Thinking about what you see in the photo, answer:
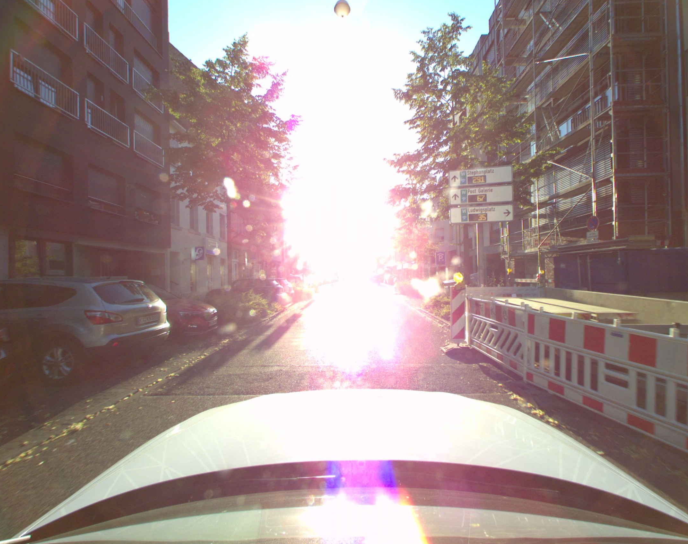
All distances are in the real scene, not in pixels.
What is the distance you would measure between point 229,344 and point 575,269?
27.0 ft

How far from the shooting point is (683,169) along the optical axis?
873 centimetres

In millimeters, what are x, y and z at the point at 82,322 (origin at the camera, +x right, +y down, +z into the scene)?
(-3881, 737, 4745)

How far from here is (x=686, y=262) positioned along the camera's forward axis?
579 cm

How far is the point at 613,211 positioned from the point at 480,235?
1406cm

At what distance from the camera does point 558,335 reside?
11.5ft

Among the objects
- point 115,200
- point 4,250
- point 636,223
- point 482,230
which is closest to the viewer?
point 4,250

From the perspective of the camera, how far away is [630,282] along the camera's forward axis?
581cm

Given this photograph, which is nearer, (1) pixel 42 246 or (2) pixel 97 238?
(1) pixel 42 246

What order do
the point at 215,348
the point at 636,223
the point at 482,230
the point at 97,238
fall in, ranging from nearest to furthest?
the point at 215,348
the point at 636,223
the point at 97,238
the point at 482,230

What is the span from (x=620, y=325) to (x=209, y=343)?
24.3 feet

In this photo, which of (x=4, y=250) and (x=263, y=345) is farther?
(x=4, y=250)

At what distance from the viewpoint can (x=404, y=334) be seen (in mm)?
7849

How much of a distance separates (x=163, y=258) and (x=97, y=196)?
4.79 metres

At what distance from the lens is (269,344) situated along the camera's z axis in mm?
7100

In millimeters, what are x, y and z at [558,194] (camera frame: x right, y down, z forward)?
(8203, -2905, 11676)

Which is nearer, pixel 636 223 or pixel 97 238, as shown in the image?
pixel 636 223

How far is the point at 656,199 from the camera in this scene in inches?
382

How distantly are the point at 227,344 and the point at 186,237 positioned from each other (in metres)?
14.2

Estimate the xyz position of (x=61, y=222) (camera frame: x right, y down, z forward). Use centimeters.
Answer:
(-976, -168, 1104)

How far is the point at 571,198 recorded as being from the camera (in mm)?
12015

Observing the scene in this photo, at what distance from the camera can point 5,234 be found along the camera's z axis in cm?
949

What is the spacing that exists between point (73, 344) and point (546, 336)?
21.4 ft
